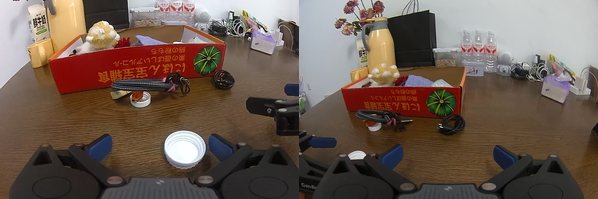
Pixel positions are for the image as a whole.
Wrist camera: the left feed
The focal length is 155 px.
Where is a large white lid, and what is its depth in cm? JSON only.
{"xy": [184, 149], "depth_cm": 14.6}
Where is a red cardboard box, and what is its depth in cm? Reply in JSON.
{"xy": [124, 68], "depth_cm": 25.2}
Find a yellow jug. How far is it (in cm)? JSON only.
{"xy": [65, 7], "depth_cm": 36.7}
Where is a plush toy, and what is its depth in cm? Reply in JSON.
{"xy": [101, 39], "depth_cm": 27.8}
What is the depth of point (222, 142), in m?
0.113
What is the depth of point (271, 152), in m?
0.073
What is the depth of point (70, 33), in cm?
42.1
